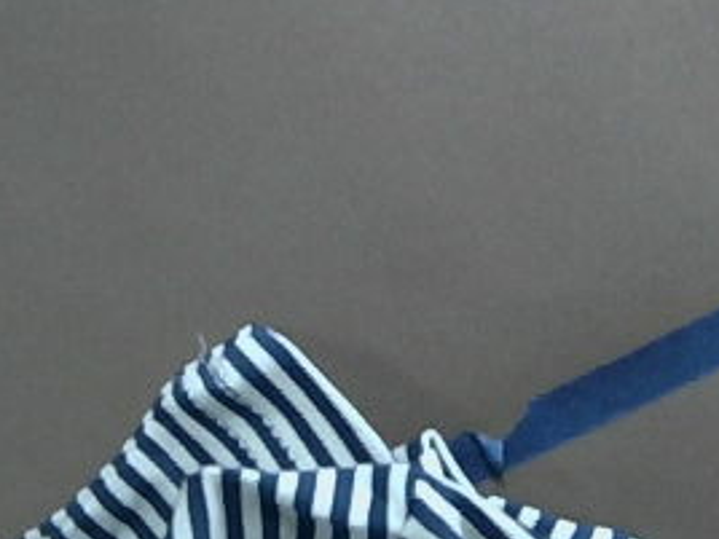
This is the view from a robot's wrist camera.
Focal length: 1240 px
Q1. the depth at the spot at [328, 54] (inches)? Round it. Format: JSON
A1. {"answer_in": 10}

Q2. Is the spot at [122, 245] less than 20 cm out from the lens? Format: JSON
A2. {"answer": false}

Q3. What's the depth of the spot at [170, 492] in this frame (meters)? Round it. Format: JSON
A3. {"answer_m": 0.23}

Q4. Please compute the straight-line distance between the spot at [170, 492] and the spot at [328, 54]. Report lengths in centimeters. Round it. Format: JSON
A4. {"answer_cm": 9}

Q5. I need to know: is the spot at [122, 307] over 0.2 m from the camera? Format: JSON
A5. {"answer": true}

